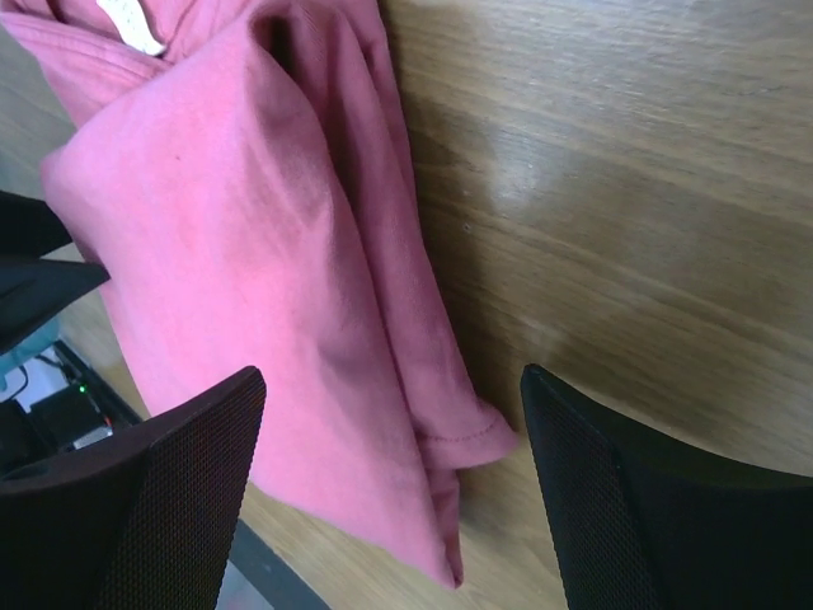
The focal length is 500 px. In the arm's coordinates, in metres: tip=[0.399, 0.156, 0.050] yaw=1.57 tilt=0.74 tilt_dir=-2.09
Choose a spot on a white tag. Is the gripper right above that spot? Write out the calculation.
White tag: pixel (136, 26)
Spot straight below the gripper: (410, 358)
Offset right in the image: about -0.154 m
Offset up in the image: about 0.092 m
Image right, in the arm's axes = (cos(yaw), sin(yaw)) = (cos(1.57), sin(1.57)) = (0.001, 1.000)
Image up, in the arm's axes = (-sin(yaw), cos(yaw)) = (-1.000, 0.001)
Move = offset right * image right + offset up * image up = -0.154 * (0.001, 1.000) + 0.092 * (-1.000, 0.001) = (-0.092, -0.154) m
New position = tip + move = (0.399, 0.156) + (-0.092, -0.154) = (0.307, 0.002) m
Length of the move = sqrt((-0.092)^2 + (-0.154)^2) = 0.179 m
Lined up (within 0.02 m)? 0.179 >= 0.02, so no
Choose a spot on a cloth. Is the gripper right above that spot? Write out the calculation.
Cloth: pixel (233, 174)
Spot straight below the gripper: (410, 358)
Offset right in the image: about -0.048 m
Offset up in the image: about 0.054 m
Image right, in the arm's axes = (cos(yaw), sin(yaw)) = (cos(1.57), sin(1.57)) = (0.001, 1.000)
Image up, in the arm's axes = (-sin(yaw), cos(yaw)) = (-1.000, 0.001)
Move = offset right * image right + offset up * image up = -0.048 * (0.001, 1.000) + 0.054 * (-1.000, 0.001) = (-0.054, -0.048) m
New position = tip + move = (0.399, 0.156) + (-0.054, -0.048) = (0.345, 0.108) m
Length of the move = sqrt((-0.054)^2 + (-0.048)^2) = 0.072 m
Lined up (within 0.02 m)? 0.072 >= 0.02, so no
